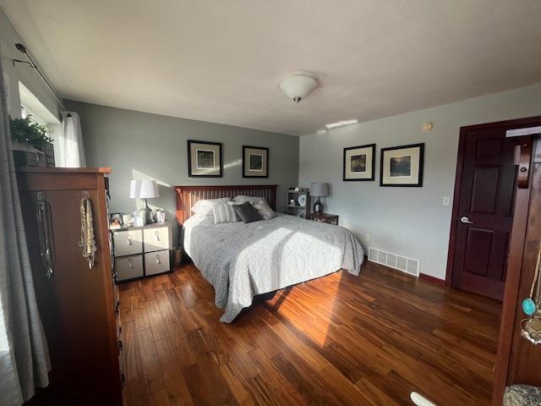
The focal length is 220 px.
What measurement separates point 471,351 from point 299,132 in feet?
13.2

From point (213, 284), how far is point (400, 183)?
2.99 m

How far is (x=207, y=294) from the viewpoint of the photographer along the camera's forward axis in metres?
2.64

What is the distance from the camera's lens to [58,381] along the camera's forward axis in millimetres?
1090

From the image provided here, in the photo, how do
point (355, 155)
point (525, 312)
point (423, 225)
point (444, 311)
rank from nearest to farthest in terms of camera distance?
point (525, 312) → point (444, 311) → point (423, 225) → point (355, 155)

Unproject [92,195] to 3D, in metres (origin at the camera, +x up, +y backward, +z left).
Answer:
(0.03, -1.07, 0.86)

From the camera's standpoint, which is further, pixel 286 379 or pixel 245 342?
pixel 245 342

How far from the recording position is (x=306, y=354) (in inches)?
69.2

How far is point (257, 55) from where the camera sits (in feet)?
5.88

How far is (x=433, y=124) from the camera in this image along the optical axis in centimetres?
301

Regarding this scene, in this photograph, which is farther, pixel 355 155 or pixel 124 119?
pixel 355 155

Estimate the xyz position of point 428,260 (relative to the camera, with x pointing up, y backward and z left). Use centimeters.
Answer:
(-81, -313, -221)

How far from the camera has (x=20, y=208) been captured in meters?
0.95

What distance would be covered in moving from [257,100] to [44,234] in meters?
2.44

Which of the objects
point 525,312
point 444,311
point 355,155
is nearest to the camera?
point 525,312

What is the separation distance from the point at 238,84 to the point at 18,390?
2.53m

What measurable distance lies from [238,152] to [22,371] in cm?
372

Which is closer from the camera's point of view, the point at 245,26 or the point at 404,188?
the point at 245,26

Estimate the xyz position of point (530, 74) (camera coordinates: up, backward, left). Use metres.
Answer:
(1.18, -2.06, -2.40)

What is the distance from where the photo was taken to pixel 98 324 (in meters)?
1.12

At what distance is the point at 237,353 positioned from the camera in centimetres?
176

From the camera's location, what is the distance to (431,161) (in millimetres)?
3055

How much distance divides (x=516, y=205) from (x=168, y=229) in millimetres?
3382
